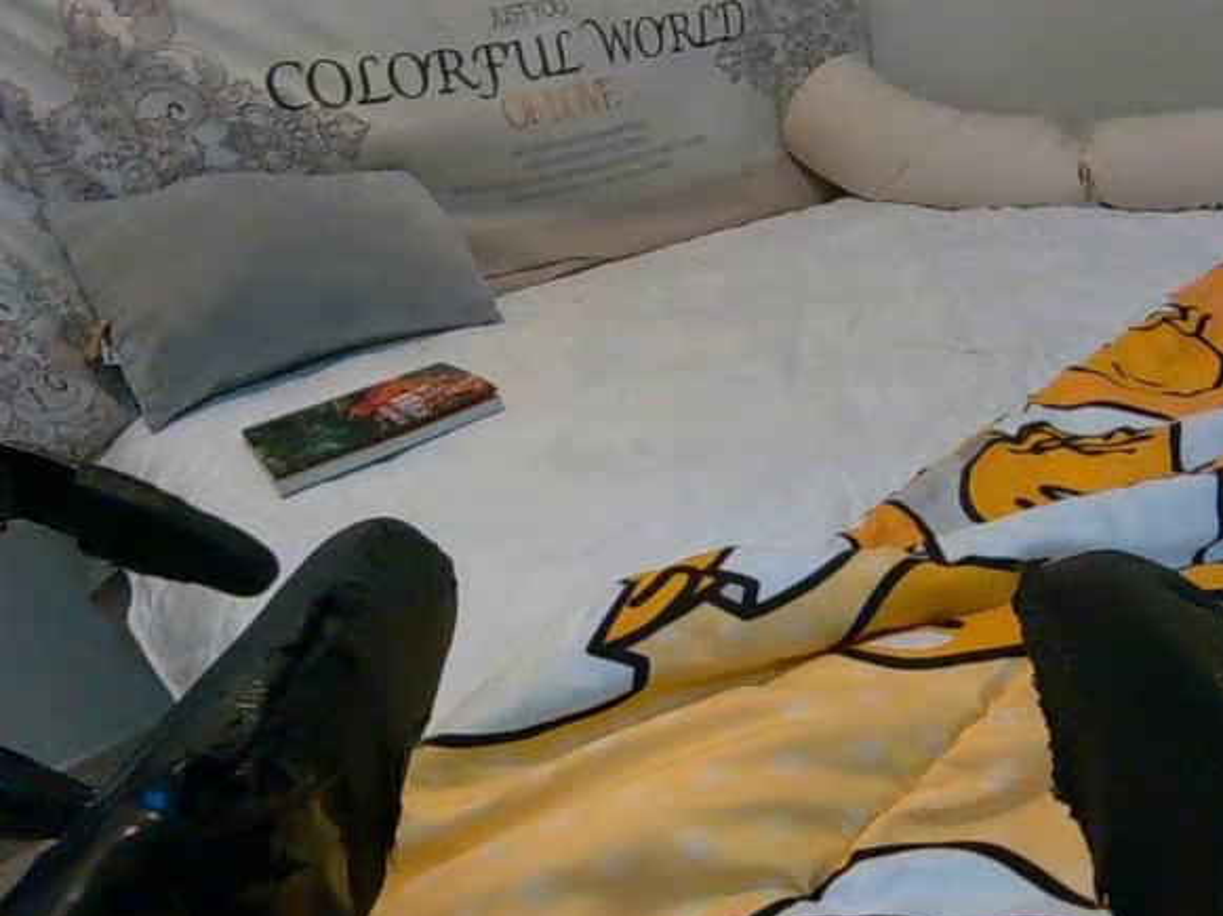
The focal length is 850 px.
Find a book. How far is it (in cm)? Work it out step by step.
Position in the image: (316, 443)
Opposite edges: (262, 463), (488, 382)
Size in the image = √((488 - 262)² + (463 - 382)²) = 240 px
Physical size ≈ 20.1 cm
Depth = focal length · physical size / size in the image = 850 · 20.1 / 240 = 71.2 cm
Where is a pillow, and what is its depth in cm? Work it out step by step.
Position in the image: (232, 279)
Opposite edges: (106, 317), (441, 211)
Size in the image = √((441 - 106)² + (317 - 211)²) = 351 px
Physical size ≈ 36.5 cm
Depth = focal length · physical size / size in the image = 850 · 36.5 / 351 = 88.4 cm
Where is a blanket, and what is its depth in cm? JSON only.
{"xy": [803, 811], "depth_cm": 29.1}
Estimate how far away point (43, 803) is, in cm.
18.6
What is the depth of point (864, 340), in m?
0.78
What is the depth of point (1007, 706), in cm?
31.2
